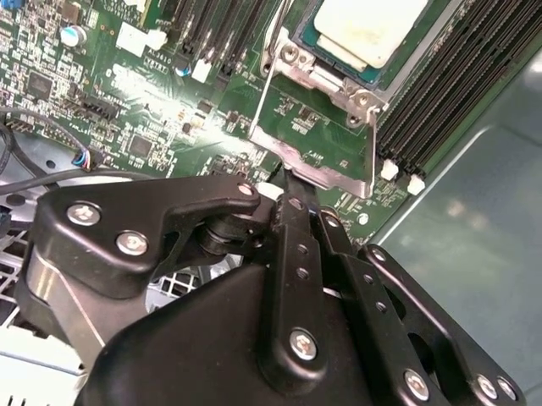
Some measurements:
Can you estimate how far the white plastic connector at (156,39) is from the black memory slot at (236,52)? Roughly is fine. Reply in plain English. The distance is about 4cm.
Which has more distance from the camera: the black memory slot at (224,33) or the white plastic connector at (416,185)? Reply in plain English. The white plastic connector is further away.
